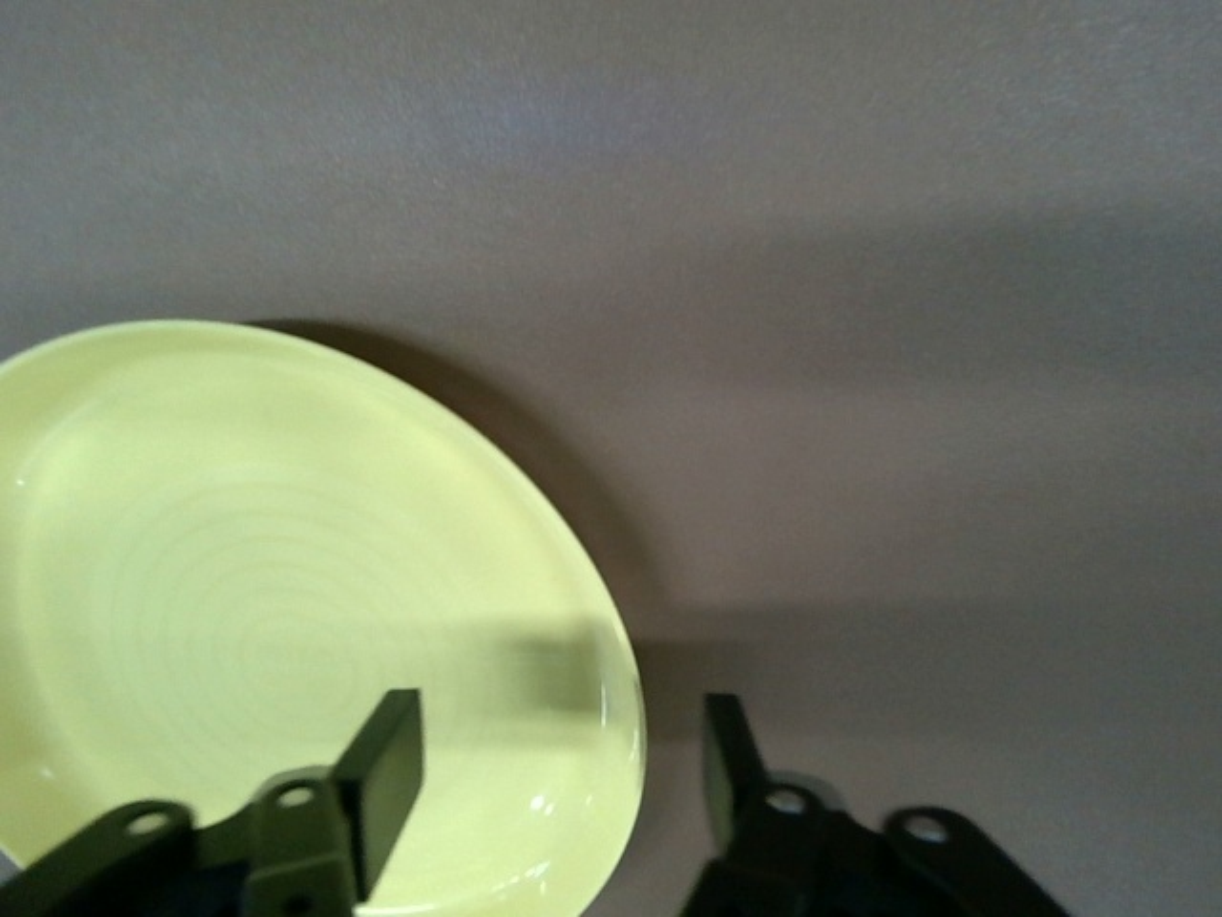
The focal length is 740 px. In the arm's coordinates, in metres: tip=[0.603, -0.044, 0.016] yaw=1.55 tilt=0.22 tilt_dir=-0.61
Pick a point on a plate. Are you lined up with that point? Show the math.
Plate: at (287, 612)
Spot straight below the gripper: (572, 710)
Offset right in the picture ≈ -0.069 m
Offset up in the picture ≈ 0.020 m
Picture right, in the arm's axes = (cos(yaw), sin(yaw)) = (cos(1.55), sin(1.55)) = (0.021, 1.000)
Picture up, in the arm's axes = (-sin(yaw), cos(yaw)) = (-1.000, 0.021)
Move = offset right · picture right + offset up · picture up = -0.069 · (0.021, 1.000) + 0.020 · (-1.000, 0.021) = (-0.021, -0.069) m
Goal = tip + move = (0.603, -0.044) + (-0.021, -0.069) = (0.582, -0.113) m
Distance to move = √((-0.021)² + (-0.069)²) = 0.072 m
Lined up (within 0.02 m)? 0.072 ≥ 0.02, so no
